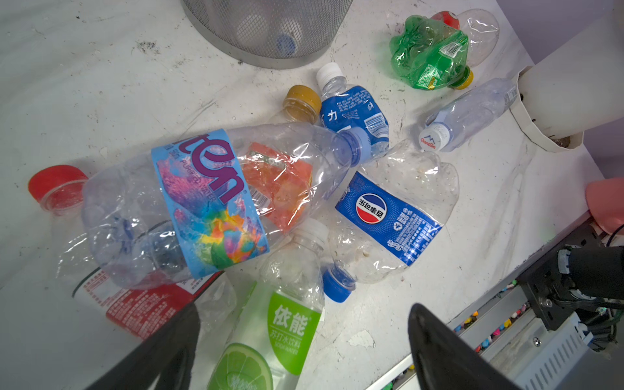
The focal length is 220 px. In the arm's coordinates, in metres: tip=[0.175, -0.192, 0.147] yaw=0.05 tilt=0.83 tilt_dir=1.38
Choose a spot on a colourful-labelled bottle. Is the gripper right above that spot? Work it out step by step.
Colourful-labelled bottle: pixel (263, 358)
Spot straight below the gripper: (277, 299)
Offset right in the image ≈ -0.008 m
Offset up in the image ≈ -0.035 m
Image right, in the arm's axes = (cos(yaw), sin(yaw)) = (cos(0.05), sin(0.05)) = (0.999, 0.050)
Image up, in the arm's axes = (-sin(yaw), cos(yaw)) = (-0.050, 0.999)
Move = offset right × image right + offset up × image up = -0.008 × (0.999, 0.050) + (-0.035) × (-0.050, 0.999) = (-0.006, -0.035) m
Target = tip + move = (0.175, -0.192) + (-0.006, -0.035) = (0.169, -0.227) m
Length of the move = √((-0.006)² + (-0.035)²) = 0.036 m
Lined up (within 0.02 m)? 0.036 ≥ 0.02, so no
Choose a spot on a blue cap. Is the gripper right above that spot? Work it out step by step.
Blue cap: pixel (339, 283)
Spot straight below the gripper: (277, 299)
Offset right in the image ≈ 0.060 m
Offset up in the image ≈ 0.008 m
Image right, in the arm's axes = (cos(yaw), sin(yaw)) = (cos(0.05), sin(0.05)) = (0.999, 0.050)
Image up, in the arm's axes = (-sin(yaw), cos(yaw)) = (-0.050, 0.999)
Move = offset right × image right + offset up × image up = 0.060 × (0.999, 0.050) + 0.008 × (-0.050, 0.999) = (0.060, 0.011) m
Target = tip + move = (0.175, -0.192) + (0.060, 0.011) = (0.235, -0.181) m
Length of the move = √(0.060² + 0.011²) = 0.061 m
Lined up (within 0.02 m)? 0.061 ≥ 0.02, so no
